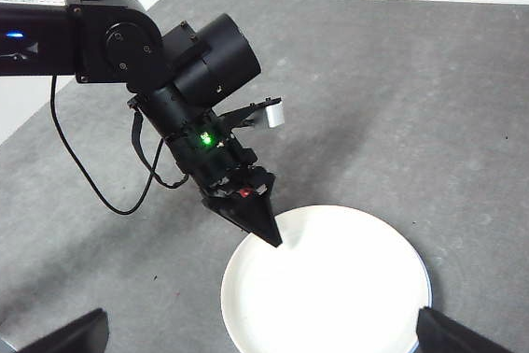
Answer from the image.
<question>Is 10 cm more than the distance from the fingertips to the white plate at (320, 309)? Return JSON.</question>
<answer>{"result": false}</answer>
